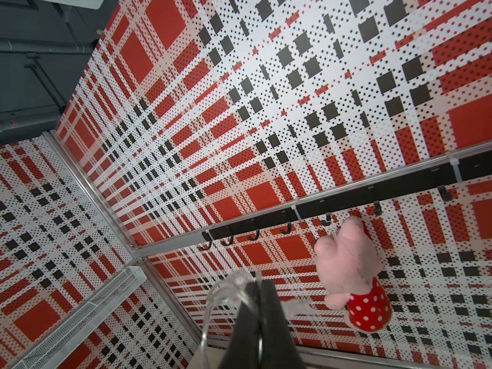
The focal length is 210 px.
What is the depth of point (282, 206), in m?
0.425
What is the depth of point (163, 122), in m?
0.482
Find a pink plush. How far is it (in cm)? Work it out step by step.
Position in the image: (349, 264)
Edge pixels: (340, 229), (365, 331)
Size in pixels = sqrt((365 - 340)^2 + (331 - 229)^2) = 105 px
Physical size ≈ 18.1 cm
Depth = focal length * physical size / size in pixels = 210 * 18.1 / 105 = 36.2 cm
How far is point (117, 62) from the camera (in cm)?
46.2
